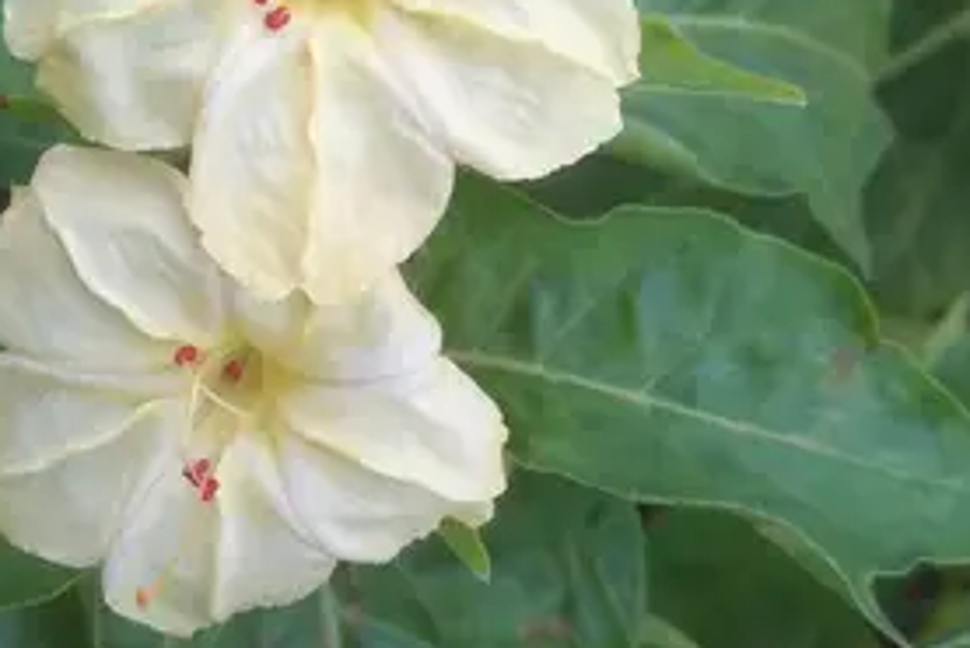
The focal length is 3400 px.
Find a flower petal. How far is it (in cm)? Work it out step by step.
Position in the image: (313, 162)
Edge pixels: (295, 22), (337, 299)
Span in pixels = √((337 - 295)² + (299 - 22)²) = 280 px
True span ≈ 1.2 cm
Distance from the camera = focal length · true span / span in pixels = 3400 · 1.2 / 280 = 14.6 cm
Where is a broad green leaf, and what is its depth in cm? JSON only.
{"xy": [730, 387], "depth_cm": 17.2}
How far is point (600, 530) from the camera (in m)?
0.181
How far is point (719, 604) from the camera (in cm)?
22.2
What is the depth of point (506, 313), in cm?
17.4
